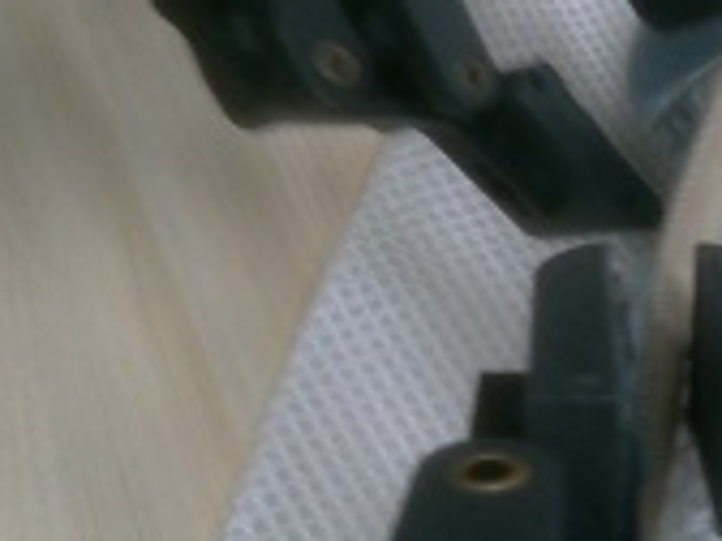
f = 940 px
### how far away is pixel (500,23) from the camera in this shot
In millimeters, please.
215

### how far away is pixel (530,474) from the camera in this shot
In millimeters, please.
65

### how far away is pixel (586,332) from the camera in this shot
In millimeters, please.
82

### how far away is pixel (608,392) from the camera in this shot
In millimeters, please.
72

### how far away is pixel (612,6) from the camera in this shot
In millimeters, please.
206

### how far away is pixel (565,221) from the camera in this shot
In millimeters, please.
161

